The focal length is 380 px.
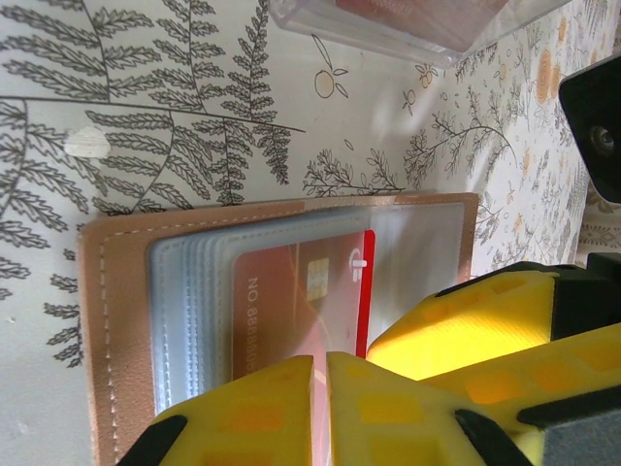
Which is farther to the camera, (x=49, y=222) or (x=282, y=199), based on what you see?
(x=282, y=199)

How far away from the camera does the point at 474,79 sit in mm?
193

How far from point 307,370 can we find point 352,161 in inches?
2.88

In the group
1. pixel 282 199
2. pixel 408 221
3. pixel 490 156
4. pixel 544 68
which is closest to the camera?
pixel 282 199

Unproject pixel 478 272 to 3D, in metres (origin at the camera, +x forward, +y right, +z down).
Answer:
(0.246, 0.108, 0.025)

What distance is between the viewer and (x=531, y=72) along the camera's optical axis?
263 mm

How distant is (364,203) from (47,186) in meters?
0.090

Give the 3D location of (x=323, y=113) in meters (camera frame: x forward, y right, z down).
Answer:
(0.114, 0.003, -0.036)

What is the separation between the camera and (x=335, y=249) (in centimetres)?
10.6

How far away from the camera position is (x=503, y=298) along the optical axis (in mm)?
119

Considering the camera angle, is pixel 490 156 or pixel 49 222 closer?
pixel 49 222

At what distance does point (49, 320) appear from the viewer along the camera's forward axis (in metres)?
0.069

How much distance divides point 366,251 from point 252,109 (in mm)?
54

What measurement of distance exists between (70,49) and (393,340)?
0.111m

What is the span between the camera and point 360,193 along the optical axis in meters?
0.135

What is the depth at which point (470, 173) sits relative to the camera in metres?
0.207

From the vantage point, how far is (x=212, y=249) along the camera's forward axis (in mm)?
78
